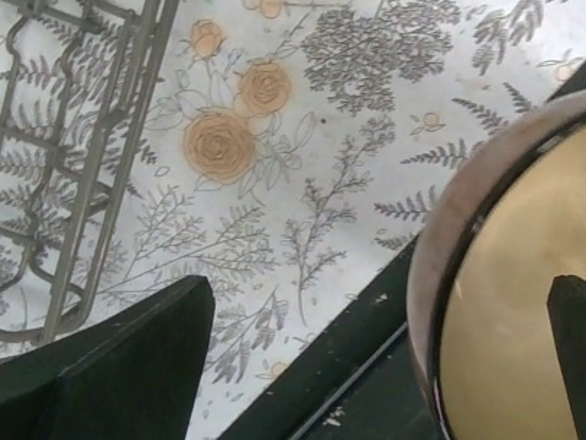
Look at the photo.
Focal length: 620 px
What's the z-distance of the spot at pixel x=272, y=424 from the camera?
397 millimetres
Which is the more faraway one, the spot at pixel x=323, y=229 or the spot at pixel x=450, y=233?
The spot at pixel x=323, y=229
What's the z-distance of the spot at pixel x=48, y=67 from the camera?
356 millimetres
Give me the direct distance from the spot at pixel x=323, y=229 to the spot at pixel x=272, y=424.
133 millimetres
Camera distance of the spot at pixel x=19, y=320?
404 millimetres
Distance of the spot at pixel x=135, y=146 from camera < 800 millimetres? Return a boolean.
True
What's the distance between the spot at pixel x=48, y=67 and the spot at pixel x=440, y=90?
211 millimetres
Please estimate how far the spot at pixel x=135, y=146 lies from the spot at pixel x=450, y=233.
251 millimetres
